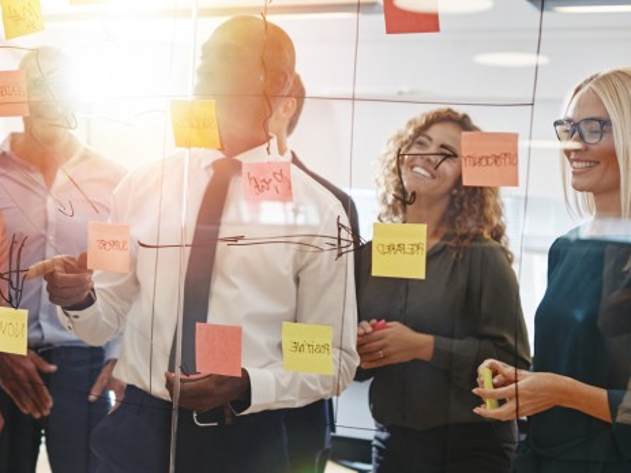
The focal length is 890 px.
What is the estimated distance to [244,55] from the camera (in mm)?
1534

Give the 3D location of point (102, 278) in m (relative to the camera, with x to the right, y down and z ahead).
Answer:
(-0.40, 0.08, 1.62)

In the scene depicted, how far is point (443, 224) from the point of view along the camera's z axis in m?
1.44

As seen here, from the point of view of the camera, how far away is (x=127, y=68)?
1587 millimetres

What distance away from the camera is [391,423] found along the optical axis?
1.48 meters

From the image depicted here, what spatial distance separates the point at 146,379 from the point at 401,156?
613 mm

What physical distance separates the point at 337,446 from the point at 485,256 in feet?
1.33

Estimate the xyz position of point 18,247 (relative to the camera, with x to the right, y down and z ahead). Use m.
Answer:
(-0.58, 0.02, 1.67)

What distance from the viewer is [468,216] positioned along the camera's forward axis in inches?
56.4

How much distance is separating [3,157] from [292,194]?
590 millimetres

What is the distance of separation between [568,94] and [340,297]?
1.56 feet

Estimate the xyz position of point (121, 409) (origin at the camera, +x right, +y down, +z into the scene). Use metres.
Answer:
(-0.36, 0.32, 1.63)

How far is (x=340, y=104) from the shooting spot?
57.8 inches

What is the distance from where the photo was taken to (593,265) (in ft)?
4.60

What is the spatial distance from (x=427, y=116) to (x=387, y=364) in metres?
0.40

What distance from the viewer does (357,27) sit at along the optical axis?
1.47 m

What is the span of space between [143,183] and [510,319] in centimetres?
67

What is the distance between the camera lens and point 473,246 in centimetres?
144
